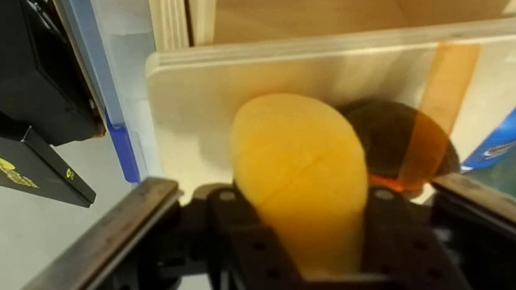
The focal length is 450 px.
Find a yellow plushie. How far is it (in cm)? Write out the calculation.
Position in the image: (301, 175)
Edges: (242, 193), (368, 176)
Apparent size = √((368 − 242)² + (193 − 176)²) = 127 px
Actual size ≈ 3.6 cm
Distance = focal length × actual size / apparent size = 450 × 3.6 / 127 = 12.8 cm
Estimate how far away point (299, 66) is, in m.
0.157
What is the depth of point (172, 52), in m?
0.156
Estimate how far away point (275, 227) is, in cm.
10.3
